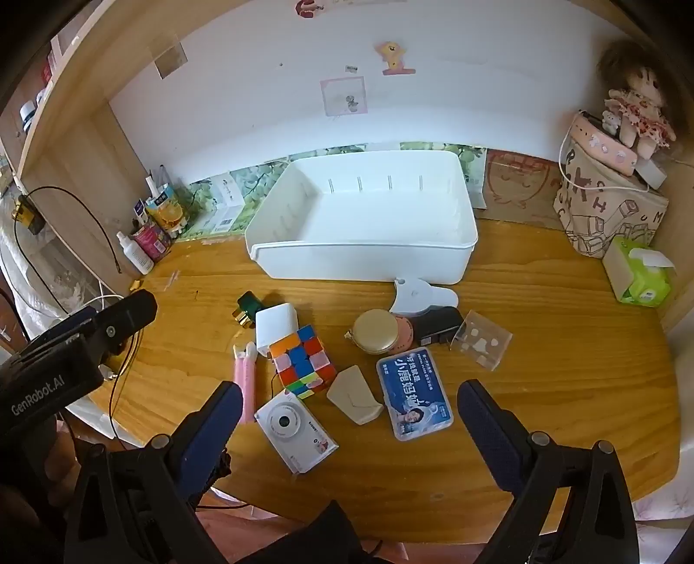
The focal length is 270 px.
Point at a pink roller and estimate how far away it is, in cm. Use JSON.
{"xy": [245, 382], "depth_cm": 29.8}
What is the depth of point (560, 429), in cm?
21.2
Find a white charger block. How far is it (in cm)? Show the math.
Pixel: (276, 328)
Edge pixels: (256, 339), (293, 307)
Span in pixels = √((293 − 256)² + (339 − 307)²) = 49 px
True span ≈ 6.3 cm
Distance from the camera = focal length × true span ÷ span in pixels = 270 × 6.3 ÷ 49 = 34.7 cm
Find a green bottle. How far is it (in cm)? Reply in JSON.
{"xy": [247, 306], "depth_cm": 34.3}
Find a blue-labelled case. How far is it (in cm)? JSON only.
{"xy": [414, 393], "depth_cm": 24.7}
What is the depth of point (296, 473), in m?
0.23
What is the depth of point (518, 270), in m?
0.34
